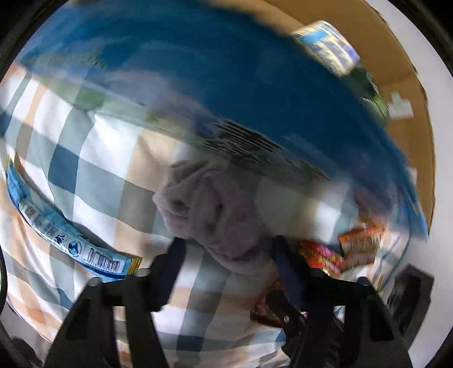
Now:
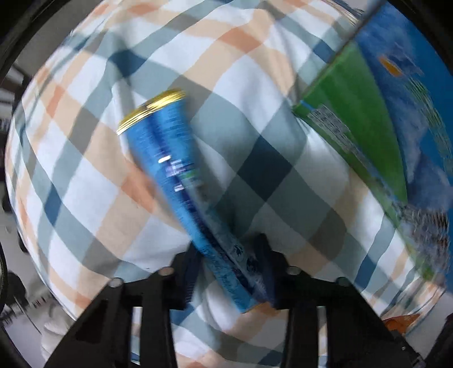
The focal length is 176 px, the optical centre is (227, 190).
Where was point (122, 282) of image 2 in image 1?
on the gripper
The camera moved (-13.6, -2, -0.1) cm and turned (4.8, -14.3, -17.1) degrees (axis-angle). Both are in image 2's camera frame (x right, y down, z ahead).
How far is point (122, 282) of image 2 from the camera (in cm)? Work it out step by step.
Same point in image 1: it moves with the camera, so can't triangulate
Depth by eye ≈ 6.6 cm
